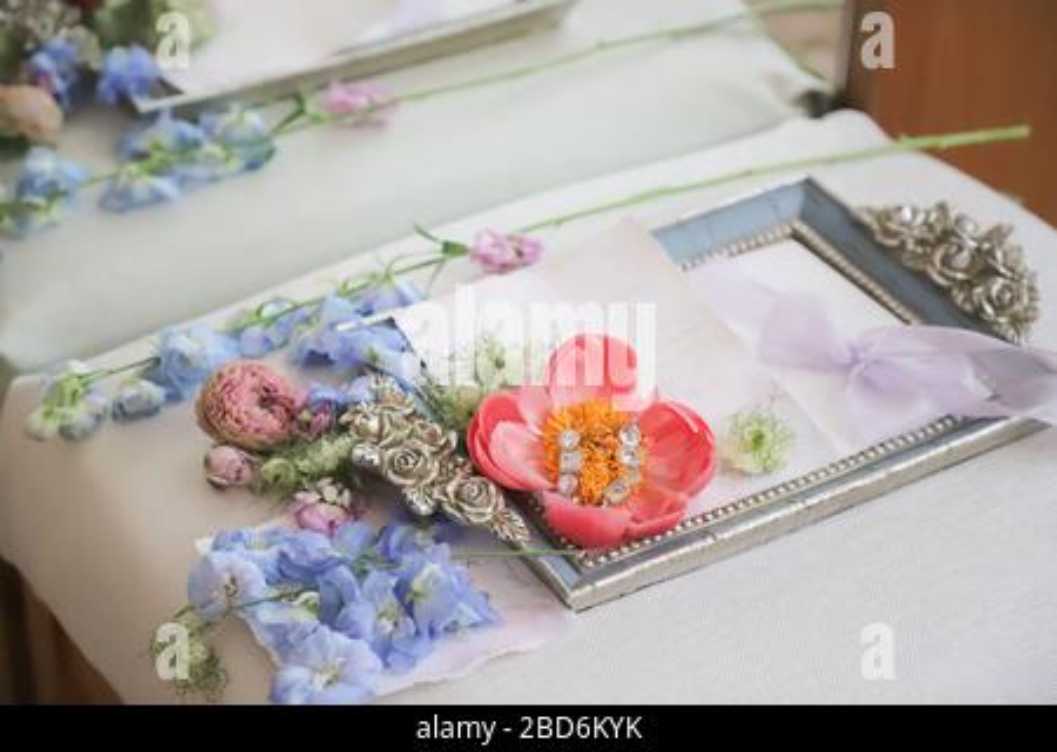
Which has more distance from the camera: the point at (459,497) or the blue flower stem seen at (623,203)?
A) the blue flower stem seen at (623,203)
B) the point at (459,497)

A) the blue flower stem seen at (623,203)

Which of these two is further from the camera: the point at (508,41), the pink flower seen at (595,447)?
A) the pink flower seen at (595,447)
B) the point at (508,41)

B) the point at (508,41)

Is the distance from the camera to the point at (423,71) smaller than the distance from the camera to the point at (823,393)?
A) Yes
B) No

B) No

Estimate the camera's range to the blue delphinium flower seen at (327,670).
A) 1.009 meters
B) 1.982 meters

A) 1.009 meters

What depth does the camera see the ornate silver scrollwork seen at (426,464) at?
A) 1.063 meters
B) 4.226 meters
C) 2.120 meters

A) 1.063 meters

